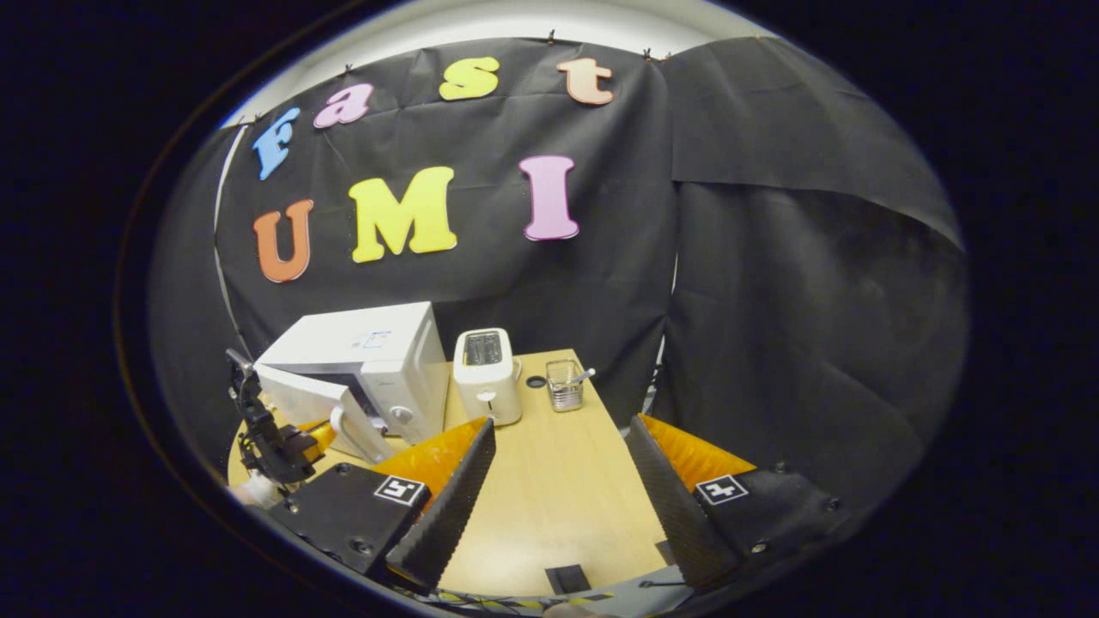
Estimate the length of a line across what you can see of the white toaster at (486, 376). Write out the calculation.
Actual size ≈ 12.9 cm
Edges: (452, 378), (518, 376)
Size in pixels = √((518 - 452)² + (378 - 376)²) = 66 px
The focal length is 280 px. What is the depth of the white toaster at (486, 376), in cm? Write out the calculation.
Depth = focal length · actual size / size in pixels = 280 · 12.9 / 66 = 54.7 cm
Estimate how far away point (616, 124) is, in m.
0.684
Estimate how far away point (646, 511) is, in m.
0.331
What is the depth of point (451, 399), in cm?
64.4
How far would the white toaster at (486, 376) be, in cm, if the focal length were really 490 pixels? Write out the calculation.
Depth = focal length · actual size / size in pixels = 490 · 12.9 / 66 = 95.8 cm
